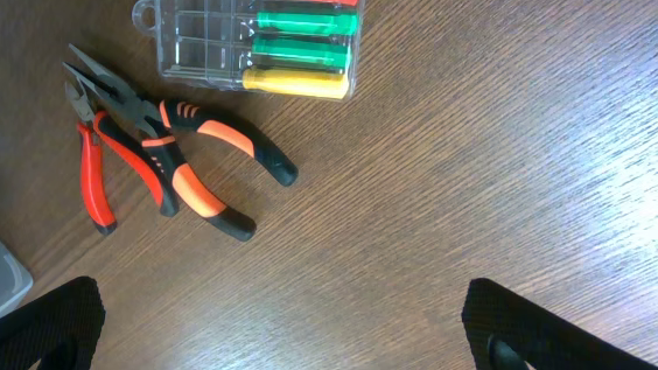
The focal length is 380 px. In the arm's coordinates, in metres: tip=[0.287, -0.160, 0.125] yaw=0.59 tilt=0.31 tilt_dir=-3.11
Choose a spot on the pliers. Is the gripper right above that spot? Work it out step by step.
Pliers: pixel (156, 118)
Where the gripper would land: (343, 159)
Gap right in the image ≈ -0.111 m
Gap up in the image ≈ 0.020 m
Image right, in the arm's axes = (cos(yaw), sin(yaw)) = (cos(0.59), sin(0.59)) = (0.831, 0.556)
Image up, in the arm's axes = (-sin(yaw), cos(yaw)) = (-0.556, 0.831)
Move = gap right * image right + gap up * image up = -0.111 * (0.831, 0.556) + 0.020 * (-0.556, 0.831) = (-0.103, -0.045) m
New position = tip + move = (0.287, -0.160) + (-0.103, -0.045) = (0.184, -0.205) m
Distance to move = sqrt((-0.103)^2 + (-0.045)^2) = 0.112 m
Lined up (within 0.02 m)? 0.112 >= 0.02, so no
